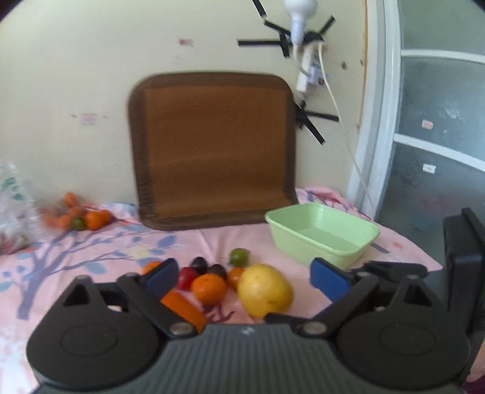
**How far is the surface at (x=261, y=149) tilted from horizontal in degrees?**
88 deg

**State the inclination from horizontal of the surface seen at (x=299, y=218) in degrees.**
72 deg

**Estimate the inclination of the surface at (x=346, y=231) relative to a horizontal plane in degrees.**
77 deg

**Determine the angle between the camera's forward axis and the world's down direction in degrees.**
73 deg

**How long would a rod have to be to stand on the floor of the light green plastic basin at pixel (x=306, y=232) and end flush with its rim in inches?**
2 inches

